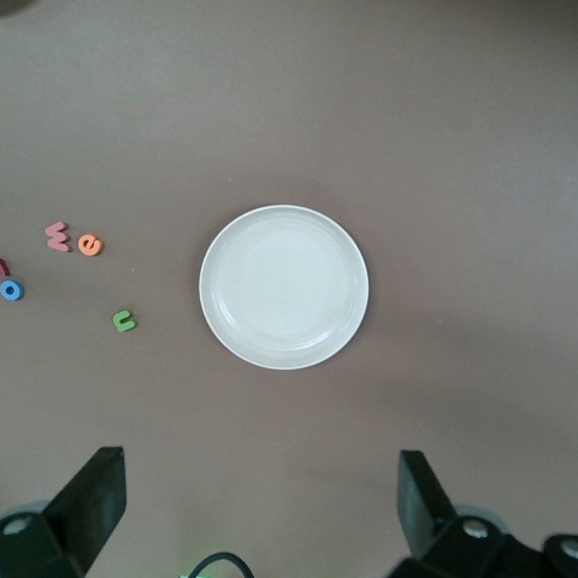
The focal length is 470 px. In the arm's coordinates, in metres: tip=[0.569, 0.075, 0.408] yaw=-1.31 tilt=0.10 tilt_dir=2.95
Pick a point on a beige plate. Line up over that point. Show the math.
Beige plate: pixel (282, 287)
Where the gripper would land: (299, 271)
Error right in the picture ≈ -0.021 m
Error up in the picture ≈ -0.019 m
Picture right, in the arm's axes = (cos(yaw), sin(yaw)) = (cos(-1.31), sin(-1.31)) = (0.258, -0.966)
Picture up, in the arm's axes = (-sin(yaw), cos(yaw)) = (0.966, 0.258)
Move = error right × picture right + error up × picture up = -0.021 × (0.258, -0.966) + (-0.019) × (0.966, 0.258) = (-0.024, 0.015) m
Goal = tip + move = (0.569, 0.075) + (-0.024, 0.015) = (0.545, 0.090) m
Length of the move = √((-0.024)² + 0.015²) = 0.028 m
Lined up already (within 0.02 m)? 0.028 ≥ 0.02, so no
